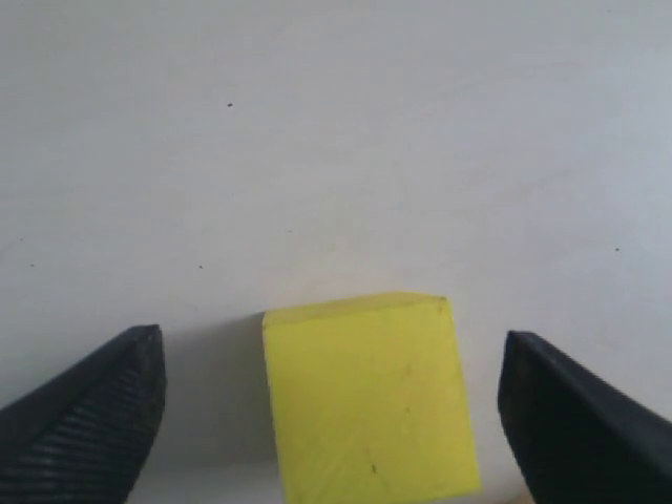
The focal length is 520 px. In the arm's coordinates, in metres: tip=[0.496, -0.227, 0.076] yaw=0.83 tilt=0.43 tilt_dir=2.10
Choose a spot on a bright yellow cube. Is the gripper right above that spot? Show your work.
Bright yellow cube: pixel (368, 383)
Spot straight below the gripper: (321, 337)
Offset right in the picture ≈ 0.014 m
Offset up in the picture ≈ -0.014 m
Picture right, in the arm's axes = (cos(yaw), sin(yaw)) = (cos(0.83), sin(0.83)) = (0.675, 0.738)
Picture up, in the arm's axes = (-sin(yaw), cos(yaw)) = (-0.738, 0.675)
Move = offset right × picture right + offset up × picture up = 0.014 × (0.675, 0.738) + (-0.014) × (-0.738, 0.675) = (0.020, 0.001) m
New position = tip + move = (0.496, -0.227) + (0.020, 0.001) = (0.516, -0.226) m
Length of the move = √(0.020² + 0.001²) = 0.02002 m
Lined up (within 0.02 m)? 0.02002 ≥ 0.02, so no
